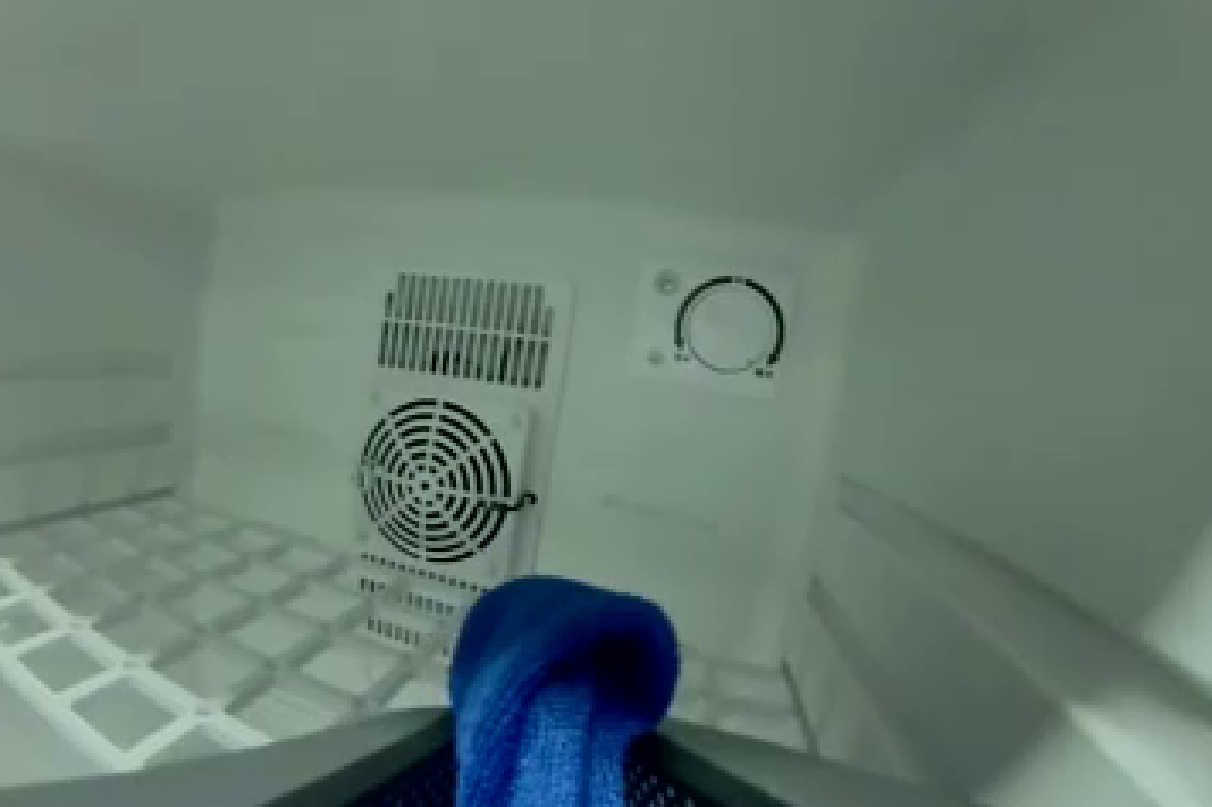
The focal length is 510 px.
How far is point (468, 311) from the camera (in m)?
0.238
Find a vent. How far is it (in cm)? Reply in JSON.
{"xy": [447, 328], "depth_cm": 24.3}
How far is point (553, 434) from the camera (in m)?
0.235
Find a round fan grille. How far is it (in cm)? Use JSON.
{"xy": [440, 502], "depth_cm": 24.0}
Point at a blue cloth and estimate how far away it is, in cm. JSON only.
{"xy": [560, 672], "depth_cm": 8.9}
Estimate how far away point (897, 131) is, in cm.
10.5
